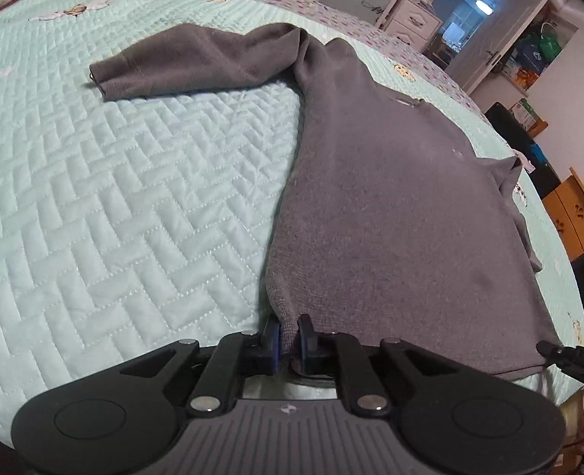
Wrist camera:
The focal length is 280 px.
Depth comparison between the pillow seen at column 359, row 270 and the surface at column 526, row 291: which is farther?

Pillow not found.

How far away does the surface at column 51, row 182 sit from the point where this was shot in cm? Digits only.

14.4

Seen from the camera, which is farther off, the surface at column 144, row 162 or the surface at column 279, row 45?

surface at column 279, row 45

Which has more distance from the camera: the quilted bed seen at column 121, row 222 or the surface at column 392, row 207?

surface at column 392, row 207

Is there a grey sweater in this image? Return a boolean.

True

